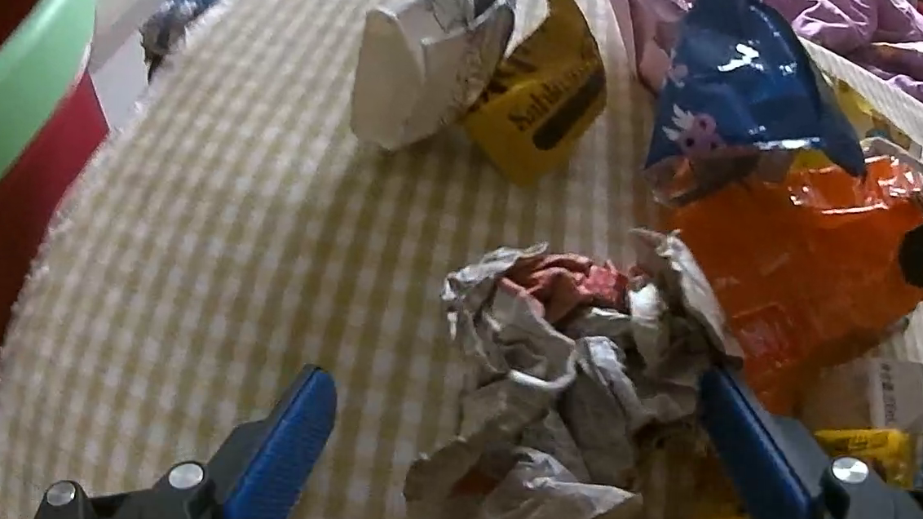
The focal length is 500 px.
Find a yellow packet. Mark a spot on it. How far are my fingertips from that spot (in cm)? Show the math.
Where the fingertips would meet: at (520, 363), depth ≈ 13.1 cm
Yellow packet: at (544, 95), depth ≈ 15.8 cm
Ahead = object depth − fingertip depth = 15.8 − 13.1 = 2.7 cm
Right of the fingertips ≈ 0.8 cm
Down from the fingertips ≈ -7.9 cm
Distance = √(ahead² + right² + down²) = √(2.7² + 0.8² + (-7.9)²) = 8.4 cm
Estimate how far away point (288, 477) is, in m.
0.080
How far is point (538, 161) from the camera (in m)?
0.165
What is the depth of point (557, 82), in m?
0.159
